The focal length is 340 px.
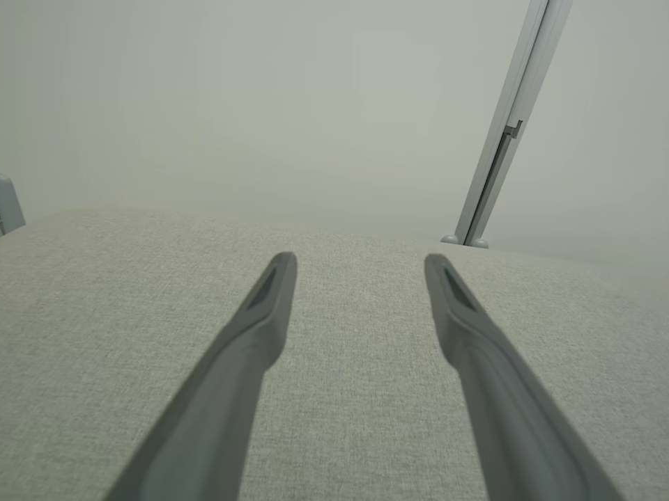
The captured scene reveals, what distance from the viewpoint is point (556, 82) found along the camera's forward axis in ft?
1.888

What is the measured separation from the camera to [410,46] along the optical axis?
57.3 cm

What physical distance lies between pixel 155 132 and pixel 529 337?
2.382 ft

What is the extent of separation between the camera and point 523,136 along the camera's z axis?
24.84 inches

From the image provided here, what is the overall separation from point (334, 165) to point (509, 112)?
1.165 ft

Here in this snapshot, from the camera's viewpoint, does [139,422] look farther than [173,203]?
No

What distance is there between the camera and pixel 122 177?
74.7cm

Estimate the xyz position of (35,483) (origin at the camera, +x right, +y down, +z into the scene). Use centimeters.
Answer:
(-14.5, 11.3, 17.5)

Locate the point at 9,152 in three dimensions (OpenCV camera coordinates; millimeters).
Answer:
(-667, -202, 739)

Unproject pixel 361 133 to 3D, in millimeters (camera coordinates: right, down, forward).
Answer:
(53, -229, 656)

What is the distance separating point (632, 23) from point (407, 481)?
30.77 inches

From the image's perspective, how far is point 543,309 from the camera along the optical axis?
1.059 feet

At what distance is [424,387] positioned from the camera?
23.5 centimetres

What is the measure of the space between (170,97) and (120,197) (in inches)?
10.12

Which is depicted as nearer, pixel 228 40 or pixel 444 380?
pixel 444 380

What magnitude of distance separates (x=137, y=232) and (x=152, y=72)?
39.9cm

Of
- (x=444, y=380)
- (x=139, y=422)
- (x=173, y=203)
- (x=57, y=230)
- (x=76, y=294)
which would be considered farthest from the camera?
(x=173, y=203)

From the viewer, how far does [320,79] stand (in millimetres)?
615

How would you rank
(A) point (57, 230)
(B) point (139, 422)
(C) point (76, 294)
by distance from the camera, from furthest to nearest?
(A) point (57, 230) > (C) point (76, 294) > (B) point (139, 422)

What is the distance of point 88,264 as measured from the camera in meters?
0.333

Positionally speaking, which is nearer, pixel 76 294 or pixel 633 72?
pixel 76 294

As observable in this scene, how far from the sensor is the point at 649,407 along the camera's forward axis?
0.754 feet

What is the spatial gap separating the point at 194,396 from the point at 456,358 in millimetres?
54
